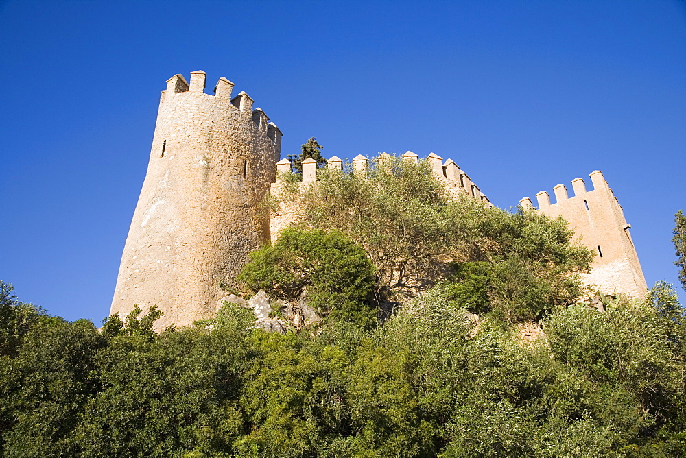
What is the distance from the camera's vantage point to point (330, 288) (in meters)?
20.4

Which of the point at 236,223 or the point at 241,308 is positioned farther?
the point at 236,223

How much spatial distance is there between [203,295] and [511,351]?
12.4m

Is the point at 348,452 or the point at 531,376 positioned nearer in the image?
the point at 348,452

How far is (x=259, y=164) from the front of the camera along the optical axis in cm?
2606

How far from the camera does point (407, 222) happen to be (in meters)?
23.3

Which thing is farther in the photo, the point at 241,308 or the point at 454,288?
the point at 454,288

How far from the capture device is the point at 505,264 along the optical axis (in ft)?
82.8

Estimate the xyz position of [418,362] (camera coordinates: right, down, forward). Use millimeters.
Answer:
(2428, 4274, 15672)

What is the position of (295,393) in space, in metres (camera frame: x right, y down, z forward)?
(-1.30, 4.49, 13.32)

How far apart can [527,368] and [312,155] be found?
2530 cm

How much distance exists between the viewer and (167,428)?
12.0 meters

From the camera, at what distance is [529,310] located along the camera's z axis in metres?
23.5

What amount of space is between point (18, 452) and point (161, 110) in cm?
1799

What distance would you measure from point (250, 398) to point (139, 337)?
372 cm

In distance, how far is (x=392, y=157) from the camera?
27.0 meters

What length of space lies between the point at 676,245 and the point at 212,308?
2156cm

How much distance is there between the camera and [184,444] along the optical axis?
1200cm

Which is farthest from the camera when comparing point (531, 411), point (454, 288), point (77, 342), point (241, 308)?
point (454, 288)

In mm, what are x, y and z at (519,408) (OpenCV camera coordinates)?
(5253, 5355, 14547)

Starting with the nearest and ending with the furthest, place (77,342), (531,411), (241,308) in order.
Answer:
1. (77,342)
2. (531,411)
3. (241,308)

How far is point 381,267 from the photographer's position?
2391 centimetres

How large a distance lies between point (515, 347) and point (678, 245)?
1214 cm
